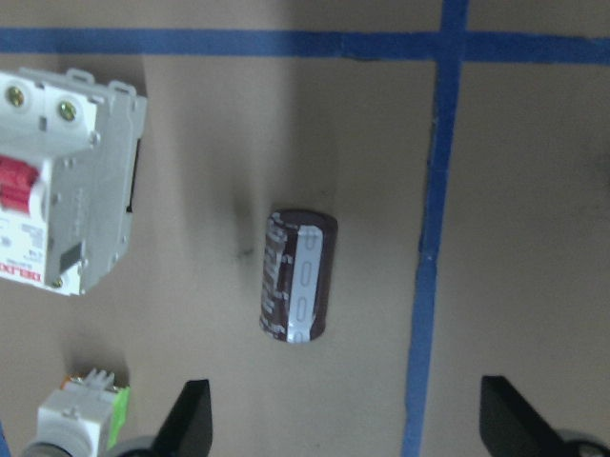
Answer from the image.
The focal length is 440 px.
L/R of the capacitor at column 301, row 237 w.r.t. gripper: left
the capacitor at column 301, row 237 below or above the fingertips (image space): above
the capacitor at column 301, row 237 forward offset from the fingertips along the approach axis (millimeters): 17
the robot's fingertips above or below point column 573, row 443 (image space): above
